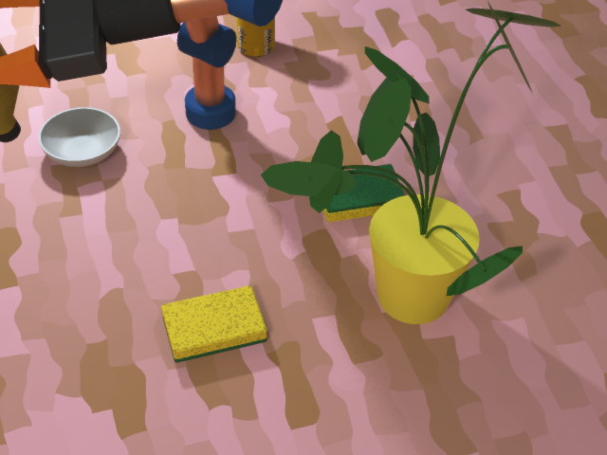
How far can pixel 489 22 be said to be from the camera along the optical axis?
1654mm

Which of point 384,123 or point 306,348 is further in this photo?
point 306,348

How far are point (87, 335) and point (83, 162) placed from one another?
0.912 feet

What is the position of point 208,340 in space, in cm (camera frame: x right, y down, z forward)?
(-11.3, 13.4, 115.5)

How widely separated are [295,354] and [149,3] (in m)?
0.460

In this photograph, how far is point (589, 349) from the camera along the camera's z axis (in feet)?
3.911

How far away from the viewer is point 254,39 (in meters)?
1.538

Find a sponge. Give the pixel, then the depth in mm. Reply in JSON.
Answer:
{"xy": [213, 323], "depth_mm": 1173}

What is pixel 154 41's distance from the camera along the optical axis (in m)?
1.592

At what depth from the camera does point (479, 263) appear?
1022mm

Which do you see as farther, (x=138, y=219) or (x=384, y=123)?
(x=138, y=219)

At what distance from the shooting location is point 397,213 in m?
1.177

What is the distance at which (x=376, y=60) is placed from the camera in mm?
1081

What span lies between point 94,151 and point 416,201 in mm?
528

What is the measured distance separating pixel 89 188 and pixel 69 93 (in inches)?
8.40

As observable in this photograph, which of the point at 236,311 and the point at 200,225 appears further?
the point at 200,225

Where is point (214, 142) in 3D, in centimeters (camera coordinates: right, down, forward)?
(-13.0, -12.4, 142.8)

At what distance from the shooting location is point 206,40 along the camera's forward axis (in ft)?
4.394
